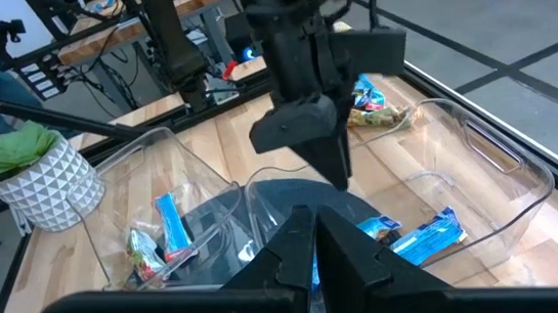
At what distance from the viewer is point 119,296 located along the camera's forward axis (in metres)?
0.034

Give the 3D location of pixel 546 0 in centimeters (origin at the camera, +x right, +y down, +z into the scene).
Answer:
(181.8, -106.1, 222.7)

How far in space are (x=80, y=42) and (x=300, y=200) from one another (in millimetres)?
1510

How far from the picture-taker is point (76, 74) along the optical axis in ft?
5.282

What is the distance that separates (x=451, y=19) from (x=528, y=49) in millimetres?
668

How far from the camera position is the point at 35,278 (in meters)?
0.509

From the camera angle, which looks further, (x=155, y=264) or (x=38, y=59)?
(x=38, y=59)

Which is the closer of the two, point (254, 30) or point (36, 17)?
point (254, 30)

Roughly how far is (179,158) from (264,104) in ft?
0.642

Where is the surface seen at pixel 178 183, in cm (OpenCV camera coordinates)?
(-17.2, 4.7, 57.4)

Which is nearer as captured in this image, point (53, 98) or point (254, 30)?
point (254, 30)

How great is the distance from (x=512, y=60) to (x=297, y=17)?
2136 millimetres

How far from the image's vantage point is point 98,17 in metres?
1.529

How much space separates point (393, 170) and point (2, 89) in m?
1.873

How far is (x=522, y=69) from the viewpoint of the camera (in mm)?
1793

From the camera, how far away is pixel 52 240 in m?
0.565

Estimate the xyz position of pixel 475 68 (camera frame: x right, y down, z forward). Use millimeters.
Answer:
(1149, -517, 1917)

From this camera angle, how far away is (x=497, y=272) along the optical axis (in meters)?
0.321

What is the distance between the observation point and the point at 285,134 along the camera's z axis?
0.709 feet

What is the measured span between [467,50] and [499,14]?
0.502 m

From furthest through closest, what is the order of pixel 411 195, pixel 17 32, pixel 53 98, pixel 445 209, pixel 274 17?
1. pixel 53 98
2. pixel 17 32
3. pixel 411 195
4. pixel 445 209
5. pixel 274 17

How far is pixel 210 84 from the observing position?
0.743 metres

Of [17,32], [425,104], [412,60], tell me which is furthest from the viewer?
[412,60]
